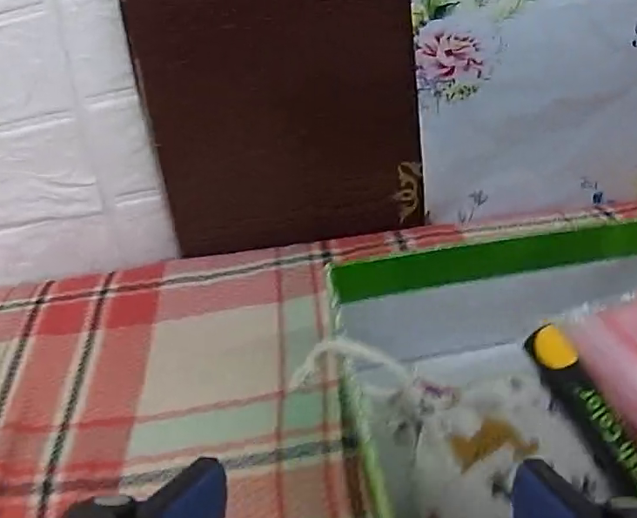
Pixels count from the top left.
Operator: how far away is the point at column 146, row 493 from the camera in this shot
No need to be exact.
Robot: Approximately 275 mm
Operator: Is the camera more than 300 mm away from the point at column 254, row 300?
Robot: Yes
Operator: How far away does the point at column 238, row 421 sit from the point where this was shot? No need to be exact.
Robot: Approximately 307 mm
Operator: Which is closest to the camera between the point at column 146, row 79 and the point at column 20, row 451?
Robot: The point at column 20, row 451
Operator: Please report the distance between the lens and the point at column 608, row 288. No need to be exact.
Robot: Approximately 306 mm
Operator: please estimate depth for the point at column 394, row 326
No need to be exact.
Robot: Approximately 298 mm
